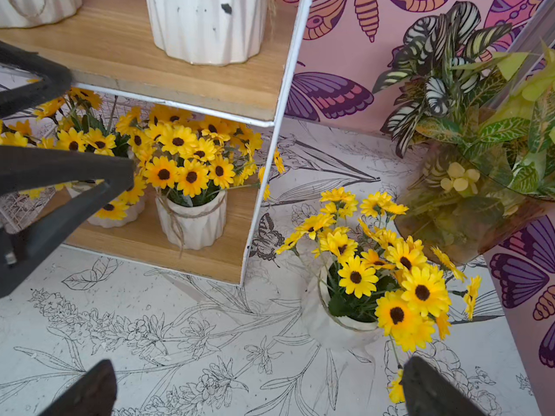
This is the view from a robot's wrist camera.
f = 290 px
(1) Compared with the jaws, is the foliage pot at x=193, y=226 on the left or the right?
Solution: My answer: left.
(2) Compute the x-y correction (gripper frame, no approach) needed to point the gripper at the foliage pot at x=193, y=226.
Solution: Shift 83 mm left and 88 mm down.
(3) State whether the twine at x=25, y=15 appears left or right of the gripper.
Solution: I'd say left.
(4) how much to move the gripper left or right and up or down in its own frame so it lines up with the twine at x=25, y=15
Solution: You'd move 174 mm left and 112 mm up.
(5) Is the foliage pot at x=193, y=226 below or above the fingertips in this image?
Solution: In the image, the foliage pot at x=193, y=226 is above the fingertips.
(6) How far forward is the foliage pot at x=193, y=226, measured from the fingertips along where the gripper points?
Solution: Around 247 mm to go.
